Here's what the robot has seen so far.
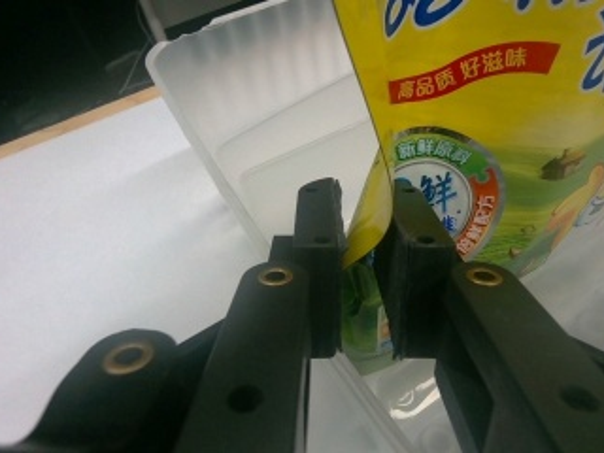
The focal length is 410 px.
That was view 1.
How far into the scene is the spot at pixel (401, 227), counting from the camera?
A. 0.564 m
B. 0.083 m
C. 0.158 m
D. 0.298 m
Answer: B. 0.083 m
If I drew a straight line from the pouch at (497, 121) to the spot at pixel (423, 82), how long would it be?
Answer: 0.018 m.
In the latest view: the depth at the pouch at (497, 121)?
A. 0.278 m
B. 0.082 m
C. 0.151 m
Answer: B. 0.082 m
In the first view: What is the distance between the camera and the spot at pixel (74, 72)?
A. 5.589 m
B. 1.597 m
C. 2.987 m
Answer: B. 1.597 m
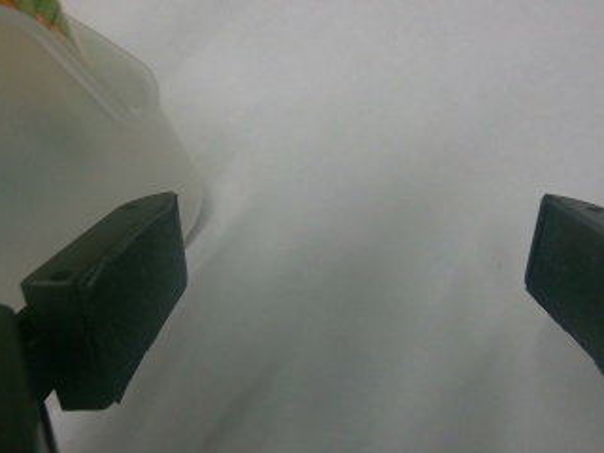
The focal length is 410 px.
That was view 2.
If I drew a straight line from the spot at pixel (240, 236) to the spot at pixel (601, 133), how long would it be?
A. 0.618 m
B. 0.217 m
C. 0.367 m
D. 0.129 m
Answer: D. 0.129 m
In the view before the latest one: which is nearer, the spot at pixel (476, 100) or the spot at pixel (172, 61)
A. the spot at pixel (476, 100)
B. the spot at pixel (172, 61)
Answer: A. the spot at pixel (476, 100)
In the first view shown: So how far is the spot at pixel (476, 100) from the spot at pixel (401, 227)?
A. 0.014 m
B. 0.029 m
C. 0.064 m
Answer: B. 0.029 m
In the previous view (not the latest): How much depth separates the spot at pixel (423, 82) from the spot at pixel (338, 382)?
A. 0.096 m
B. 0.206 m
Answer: A. 0.096 m
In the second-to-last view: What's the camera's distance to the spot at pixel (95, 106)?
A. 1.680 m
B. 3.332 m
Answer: A. 1.680 m
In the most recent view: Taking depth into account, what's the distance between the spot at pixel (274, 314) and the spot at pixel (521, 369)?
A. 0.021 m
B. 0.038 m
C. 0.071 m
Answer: C. 0.071 m
